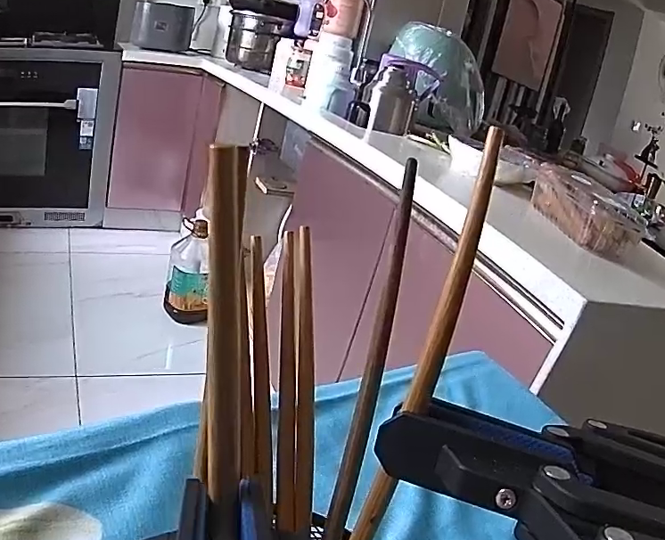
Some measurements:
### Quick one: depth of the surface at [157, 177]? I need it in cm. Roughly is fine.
226 centimetres

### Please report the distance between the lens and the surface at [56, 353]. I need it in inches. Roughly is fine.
57 inches

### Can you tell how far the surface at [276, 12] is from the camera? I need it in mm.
1841 millimetres

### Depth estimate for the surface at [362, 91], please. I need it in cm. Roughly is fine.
139 centimetres

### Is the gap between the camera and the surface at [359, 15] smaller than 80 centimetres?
No

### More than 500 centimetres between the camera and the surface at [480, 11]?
No

